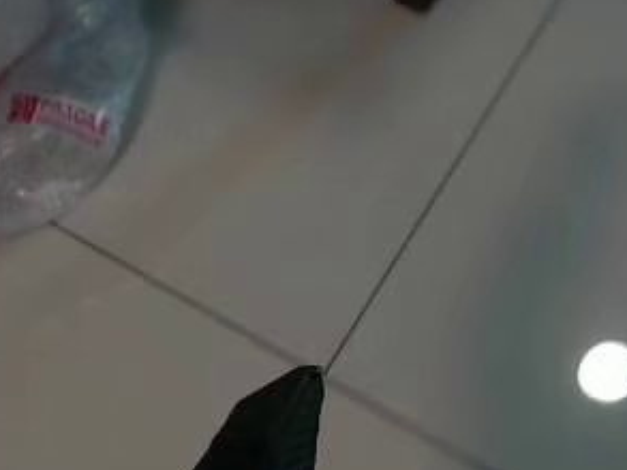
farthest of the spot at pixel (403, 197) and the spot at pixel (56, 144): spot at pixel (56, 144)
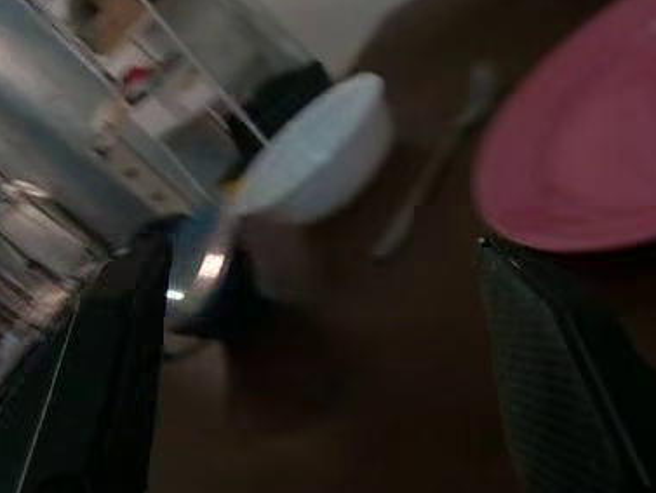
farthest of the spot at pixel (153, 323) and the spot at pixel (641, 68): spot at pixel (641, 68)
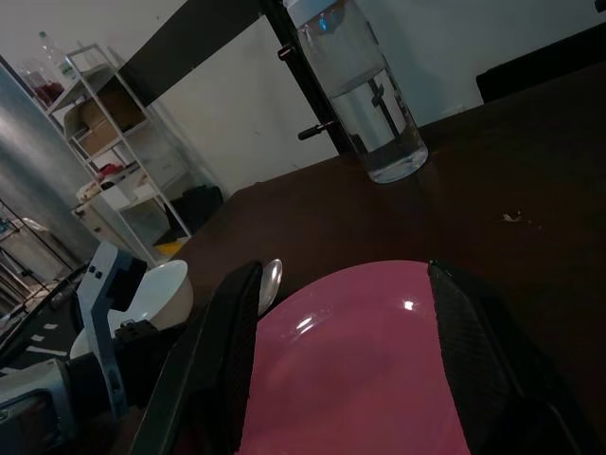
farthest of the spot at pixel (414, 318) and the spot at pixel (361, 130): spot at pixel (361, 130)
